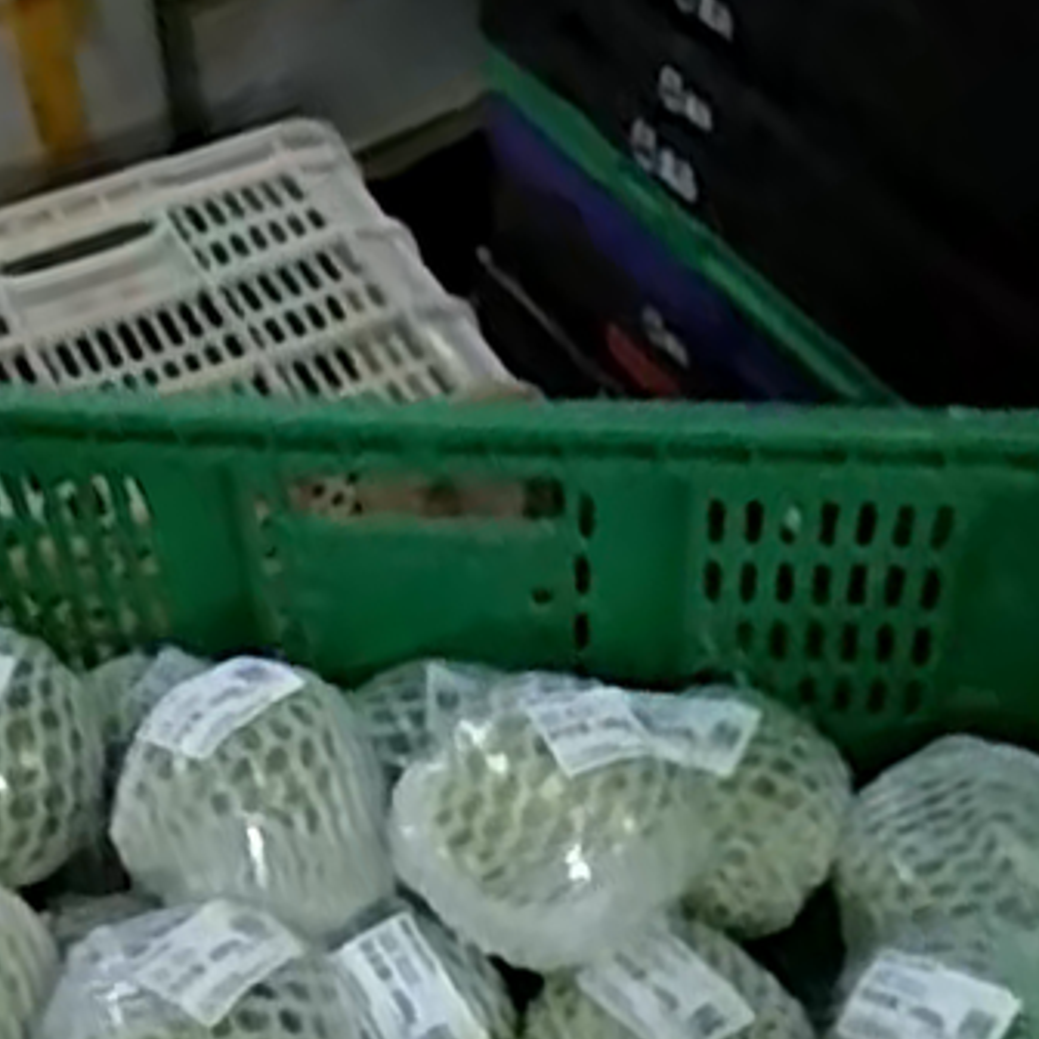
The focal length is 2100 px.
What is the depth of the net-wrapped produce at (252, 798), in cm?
82.2
